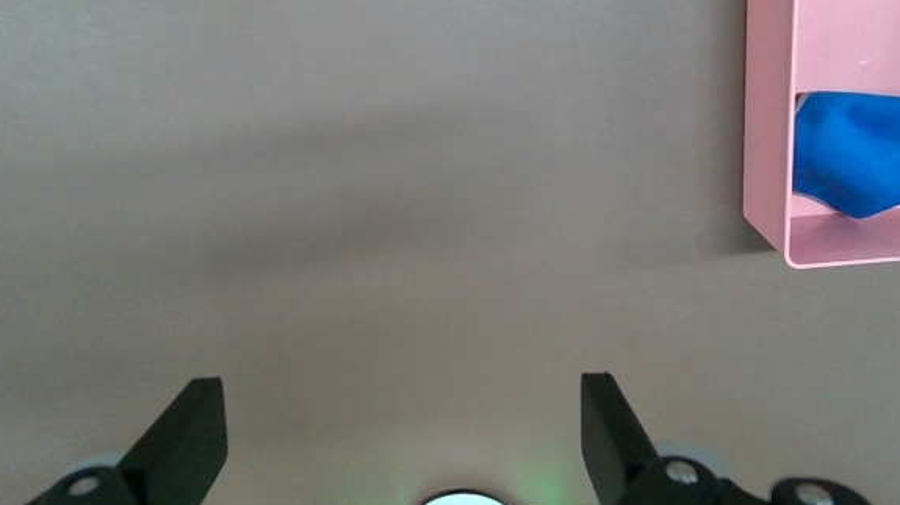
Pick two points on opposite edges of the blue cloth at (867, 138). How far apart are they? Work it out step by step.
True span ≈ 11.7 cm
Edge pixels: (867, 94), (867, 216)
Apparent span = 216 - 94 = 122 px
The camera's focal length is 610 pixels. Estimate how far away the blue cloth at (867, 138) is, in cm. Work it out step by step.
Depth = focal length * true span / apparent span = 610 * 11.7 / 122 = 58.5 cm
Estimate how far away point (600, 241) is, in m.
0.626
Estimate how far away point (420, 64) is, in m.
0.588
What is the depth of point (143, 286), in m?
0.652
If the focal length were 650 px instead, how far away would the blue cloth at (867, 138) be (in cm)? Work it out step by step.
Depth = focal length * true span / apparent span = 650 * 11.7 / 122 = 62.3 cm
